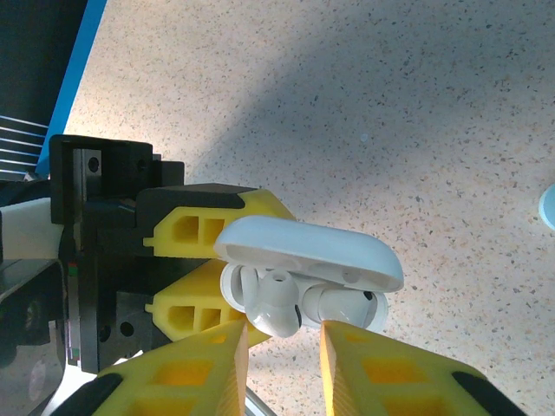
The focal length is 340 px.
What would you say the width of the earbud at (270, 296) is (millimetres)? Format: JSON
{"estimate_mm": 18}
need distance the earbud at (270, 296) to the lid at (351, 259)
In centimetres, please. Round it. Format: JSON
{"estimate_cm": 3}
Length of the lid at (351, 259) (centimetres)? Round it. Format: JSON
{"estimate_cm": 6}
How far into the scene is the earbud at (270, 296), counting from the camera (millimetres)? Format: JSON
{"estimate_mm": 112}
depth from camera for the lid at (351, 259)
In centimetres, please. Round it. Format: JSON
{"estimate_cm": 10}
